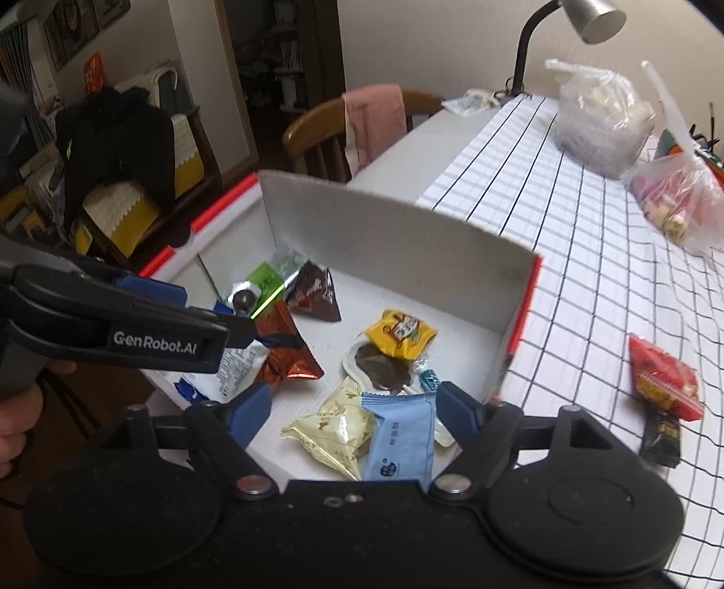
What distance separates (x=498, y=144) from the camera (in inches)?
21.24

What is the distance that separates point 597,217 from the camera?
0.41 m

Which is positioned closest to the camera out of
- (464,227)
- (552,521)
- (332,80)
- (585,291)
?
(552,521)

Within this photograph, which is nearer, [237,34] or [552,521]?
[552,521]

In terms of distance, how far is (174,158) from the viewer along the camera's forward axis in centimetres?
138.3

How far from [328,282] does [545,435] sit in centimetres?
26.7

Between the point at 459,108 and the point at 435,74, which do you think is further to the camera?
the point at 435,74

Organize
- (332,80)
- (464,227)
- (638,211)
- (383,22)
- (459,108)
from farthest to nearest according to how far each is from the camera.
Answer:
(332,80), (383,22), (459,108), (638,211), (464,227)

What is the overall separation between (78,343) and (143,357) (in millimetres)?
25

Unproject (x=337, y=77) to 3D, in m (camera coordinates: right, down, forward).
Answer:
(-0.153, -1.864, 2.265)

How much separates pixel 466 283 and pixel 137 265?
5.564ft

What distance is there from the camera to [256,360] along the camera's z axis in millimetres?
237

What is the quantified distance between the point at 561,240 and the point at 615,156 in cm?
28.9

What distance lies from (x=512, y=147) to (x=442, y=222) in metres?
0.44

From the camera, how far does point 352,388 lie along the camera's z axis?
0.832ft

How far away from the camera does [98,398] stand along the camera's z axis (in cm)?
106.8

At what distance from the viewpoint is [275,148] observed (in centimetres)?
218.0

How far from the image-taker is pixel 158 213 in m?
1.48

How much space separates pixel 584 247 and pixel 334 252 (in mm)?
327

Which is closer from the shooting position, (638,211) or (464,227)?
(464,227)

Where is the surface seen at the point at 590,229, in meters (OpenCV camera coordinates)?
(0.336, -0.114, 0.390)

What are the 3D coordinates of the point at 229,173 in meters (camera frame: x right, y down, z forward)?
(-0.798, -0.849, 1.895)

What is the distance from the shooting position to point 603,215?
0.41 meters
